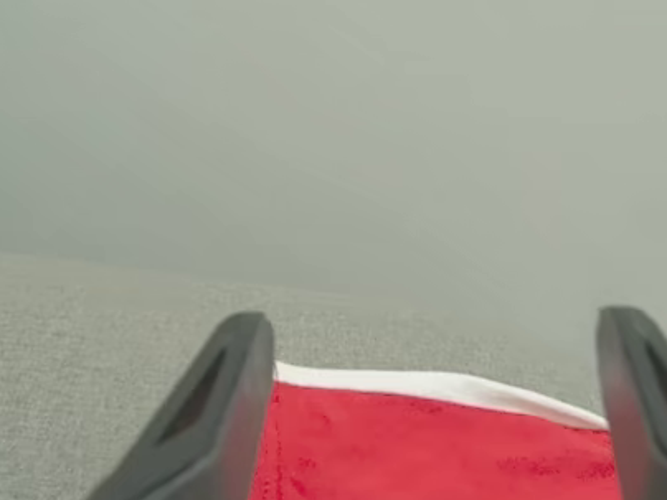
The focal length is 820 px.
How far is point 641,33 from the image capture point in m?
0.676

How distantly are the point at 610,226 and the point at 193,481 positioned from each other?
74.6 cm

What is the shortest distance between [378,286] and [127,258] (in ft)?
0.783

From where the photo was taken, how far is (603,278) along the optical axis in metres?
0.801

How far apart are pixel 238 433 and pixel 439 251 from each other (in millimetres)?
700

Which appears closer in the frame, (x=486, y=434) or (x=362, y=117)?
(x=486, y=434)

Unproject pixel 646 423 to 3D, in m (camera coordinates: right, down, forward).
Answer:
(0.034, 0.019, 0.086)

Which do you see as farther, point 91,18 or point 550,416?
point 91,18

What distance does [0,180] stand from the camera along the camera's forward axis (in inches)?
29.19

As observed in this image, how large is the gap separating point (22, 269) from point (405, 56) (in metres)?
0.378

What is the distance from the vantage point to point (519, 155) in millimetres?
731

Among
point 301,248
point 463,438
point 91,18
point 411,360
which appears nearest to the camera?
point 463,438

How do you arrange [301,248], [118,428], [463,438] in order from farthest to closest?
[301,248]
[118,428]
[463,438]

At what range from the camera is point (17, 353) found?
0.357m

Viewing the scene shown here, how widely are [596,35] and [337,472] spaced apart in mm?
537

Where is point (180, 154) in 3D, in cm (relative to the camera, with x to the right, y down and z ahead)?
(-13.3, -8.3, 72.9)

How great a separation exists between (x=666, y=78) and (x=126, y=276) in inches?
19.72

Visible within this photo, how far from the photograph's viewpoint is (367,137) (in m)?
0.721

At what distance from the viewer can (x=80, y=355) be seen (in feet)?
1.190

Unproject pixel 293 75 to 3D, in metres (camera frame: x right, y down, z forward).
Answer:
(-0.033, -0.146, 0.692)

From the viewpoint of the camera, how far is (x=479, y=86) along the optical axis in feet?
2.289

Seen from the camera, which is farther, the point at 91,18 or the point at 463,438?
the point at 91,18

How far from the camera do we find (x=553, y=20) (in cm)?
67.0
